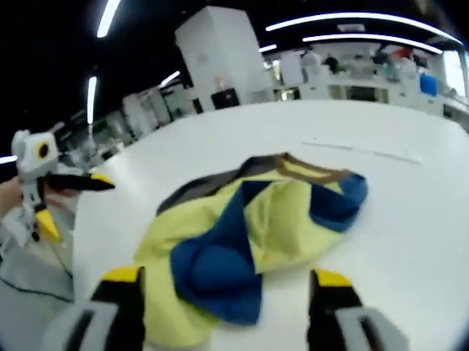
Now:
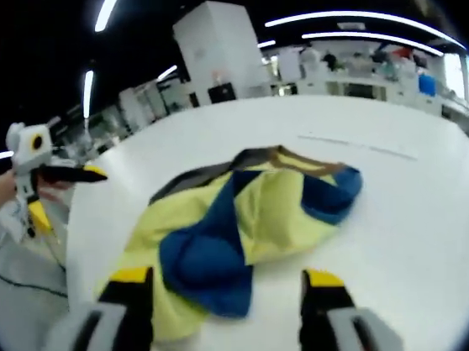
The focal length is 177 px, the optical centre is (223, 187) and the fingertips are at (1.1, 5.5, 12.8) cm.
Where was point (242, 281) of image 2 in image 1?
[252, 289]
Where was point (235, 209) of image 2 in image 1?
[245, 219]
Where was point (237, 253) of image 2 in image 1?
[247, 262]
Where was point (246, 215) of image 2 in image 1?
[256, 225]
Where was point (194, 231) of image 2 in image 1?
[204, 240]
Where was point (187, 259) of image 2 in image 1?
[198, 269]
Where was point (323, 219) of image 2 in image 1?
[329, 227]
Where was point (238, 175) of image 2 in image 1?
[247, 185]
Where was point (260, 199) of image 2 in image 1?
[270, 209]
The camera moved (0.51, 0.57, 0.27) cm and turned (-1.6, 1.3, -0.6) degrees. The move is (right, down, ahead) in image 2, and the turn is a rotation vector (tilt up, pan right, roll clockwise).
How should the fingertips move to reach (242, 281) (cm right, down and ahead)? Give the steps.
Same point in image 1: (252, 289)
Lens distortion: too large to triangulate
Depth by eye ≈ 14.3 cm
Right of the camera ≈ 1.7 cm
Down from the camera ≈ 8.5 cm
From the fingertips = (right, down, depth) − fingertips = (1.7, 8.5, 14.3) − (1.1, 5.5, 12.8) = (0.6, 3.0, 1.5) cm
Between the fingers? no
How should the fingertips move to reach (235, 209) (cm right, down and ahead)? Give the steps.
Same point in image 1: (245, 219)
Lens distortion: small
Without the rotation = (245, 219) rotated by (1.6, -1.3, 0.6) degrees = (241, 214)
Shift in x = 241 − 235 = 6 px, too small to triangulate
Depth by eye ≈ 16.4 cm
Right of the camera = (x − centre x) × depth ÷ focal length = (235 − 223) × 16.4 ÷ 177 = 1.1 cm
Down from the camera = (y − centre y) × depth ÷ focal length = (209 − 187) × 16.4 ÷ 177 = 2.0 cm
From the fingertips = (right, down, depth) − fingertips = (1.1, 2.0, 16.4) − (1.1, 5.5, 12.8) = (0.0, -3.5, 3.6) cm
Between the fingers? no
